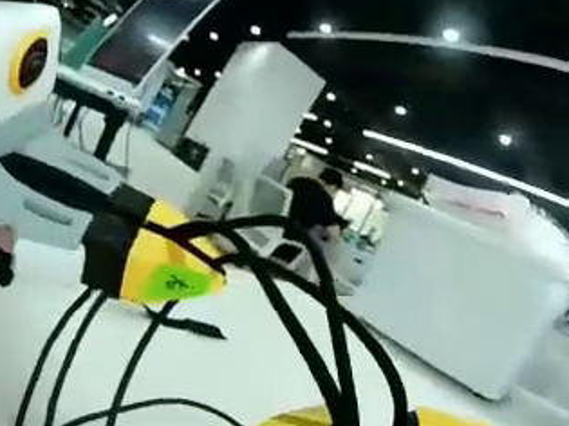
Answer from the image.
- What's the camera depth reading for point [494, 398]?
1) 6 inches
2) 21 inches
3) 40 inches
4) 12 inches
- 2)
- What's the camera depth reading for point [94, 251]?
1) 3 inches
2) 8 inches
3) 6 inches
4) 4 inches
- 3)
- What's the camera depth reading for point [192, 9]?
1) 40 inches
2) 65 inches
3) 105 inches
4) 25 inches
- 4)
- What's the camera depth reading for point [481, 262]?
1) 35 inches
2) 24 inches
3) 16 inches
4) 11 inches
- 2)
